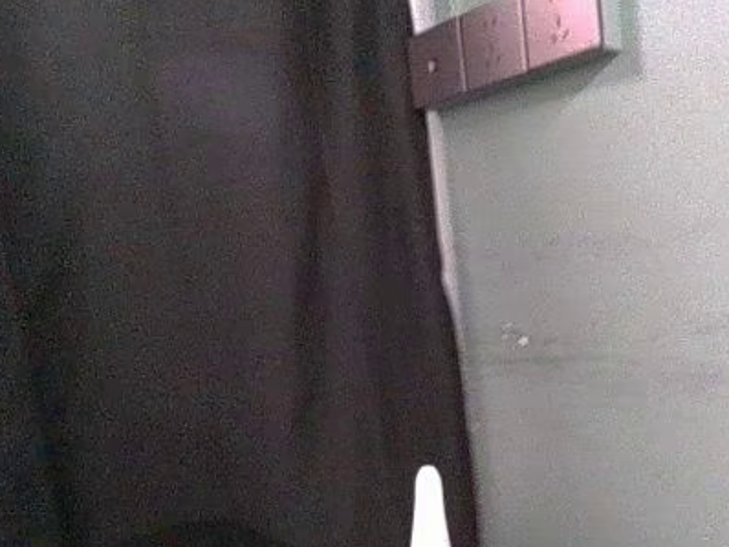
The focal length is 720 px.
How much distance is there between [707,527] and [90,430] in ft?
2.132

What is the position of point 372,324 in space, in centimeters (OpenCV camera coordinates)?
(1.0, 6.4, 88.9)

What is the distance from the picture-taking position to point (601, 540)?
779 mm

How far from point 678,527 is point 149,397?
584 millimetres

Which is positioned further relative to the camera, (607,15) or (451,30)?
(451,30)

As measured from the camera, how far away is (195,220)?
2.712 feet

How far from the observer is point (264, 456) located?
2.831 ft

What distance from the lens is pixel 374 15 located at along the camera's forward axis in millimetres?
892

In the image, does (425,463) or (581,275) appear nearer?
(581,275)

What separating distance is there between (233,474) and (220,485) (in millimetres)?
20

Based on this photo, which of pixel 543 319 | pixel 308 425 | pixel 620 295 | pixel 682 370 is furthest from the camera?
pixel 308 425

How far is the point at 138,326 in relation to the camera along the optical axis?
80.3 cm

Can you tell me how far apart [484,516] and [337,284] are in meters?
0.353

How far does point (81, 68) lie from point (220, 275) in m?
0.260

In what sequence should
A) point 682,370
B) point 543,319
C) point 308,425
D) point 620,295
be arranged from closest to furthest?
point 682,370 → point 620,295 → point 543,319 → point 308,425

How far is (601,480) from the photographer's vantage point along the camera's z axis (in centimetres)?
77.4

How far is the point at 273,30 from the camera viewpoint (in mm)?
854

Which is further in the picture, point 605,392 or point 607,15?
point 605,392

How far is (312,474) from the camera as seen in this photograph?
878mm

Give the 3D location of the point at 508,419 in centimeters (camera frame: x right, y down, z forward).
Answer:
(17.6, 17.9, 86.8)

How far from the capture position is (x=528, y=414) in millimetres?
845

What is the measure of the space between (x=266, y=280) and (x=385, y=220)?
16.3cm

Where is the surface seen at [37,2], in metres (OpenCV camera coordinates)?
(-0.329, -0.272, 0.749)
